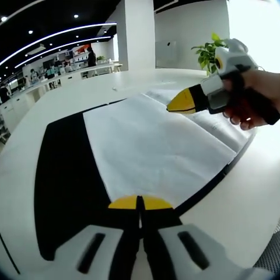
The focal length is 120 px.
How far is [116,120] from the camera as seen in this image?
0.248 meters

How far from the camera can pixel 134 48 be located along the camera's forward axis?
7.300 ft

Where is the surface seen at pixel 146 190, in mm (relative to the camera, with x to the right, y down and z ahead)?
(7, 56, 127)

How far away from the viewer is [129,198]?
10.1cm

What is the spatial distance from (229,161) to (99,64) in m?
4.778

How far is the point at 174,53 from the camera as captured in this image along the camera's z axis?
8.300 feet

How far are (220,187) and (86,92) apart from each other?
1.766ft

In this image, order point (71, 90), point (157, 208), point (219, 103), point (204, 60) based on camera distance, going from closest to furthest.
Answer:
point (157, 208) < point (219, 103) < point (71, 90) < point (204, 60)

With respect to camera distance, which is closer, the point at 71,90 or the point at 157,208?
the point at 157,208

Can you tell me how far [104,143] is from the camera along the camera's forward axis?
0.195 m

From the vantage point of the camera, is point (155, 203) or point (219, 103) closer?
point (155, 203)

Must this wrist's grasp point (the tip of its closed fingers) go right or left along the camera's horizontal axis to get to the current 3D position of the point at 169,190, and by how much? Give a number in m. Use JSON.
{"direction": "right", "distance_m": 0.031}

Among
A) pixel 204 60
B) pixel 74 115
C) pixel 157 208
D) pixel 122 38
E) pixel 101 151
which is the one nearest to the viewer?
pixel 157 208

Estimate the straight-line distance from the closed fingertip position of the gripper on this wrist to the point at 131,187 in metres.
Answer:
0.021

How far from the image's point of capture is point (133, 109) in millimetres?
282

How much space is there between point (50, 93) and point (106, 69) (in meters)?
3.383

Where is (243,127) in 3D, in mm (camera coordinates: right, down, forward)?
(176, -21, 154)

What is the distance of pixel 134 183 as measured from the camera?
136 millimetres

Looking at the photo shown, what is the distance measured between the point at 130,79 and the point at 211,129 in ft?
1.768

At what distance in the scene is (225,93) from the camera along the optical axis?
0.128 m

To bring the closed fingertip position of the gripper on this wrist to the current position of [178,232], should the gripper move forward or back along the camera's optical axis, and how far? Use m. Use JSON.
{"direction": "back", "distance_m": 0.062}

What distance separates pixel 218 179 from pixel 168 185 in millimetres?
71

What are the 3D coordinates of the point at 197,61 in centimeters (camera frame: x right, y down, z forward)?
(130.5, -179.3, 217.2)

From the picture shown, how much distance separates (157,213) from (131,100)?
0.297m

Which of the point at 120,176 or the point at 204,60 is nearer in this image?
the point at 120,176

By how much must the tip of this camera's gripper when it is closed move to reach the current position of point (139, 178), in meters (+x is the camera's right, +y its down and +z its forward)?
(-0.003, -0.013, 0.025)

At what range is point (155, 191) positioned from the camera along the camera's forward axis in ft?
0.411
